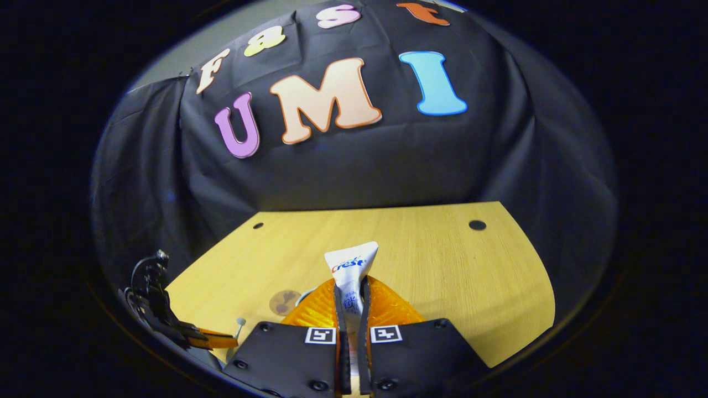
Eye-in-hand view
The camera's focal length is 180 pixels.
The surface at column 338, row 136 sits 0.595 m from the camera.
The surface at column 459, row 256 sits 0.372 m from the camera.
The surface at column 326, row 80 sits 0.500 m from the camera.
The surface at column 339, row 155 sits 0.629 m from the camera.
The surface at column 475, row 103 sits 0.406 m from the camera.
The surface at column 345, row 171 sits 0.652 m from the camera.
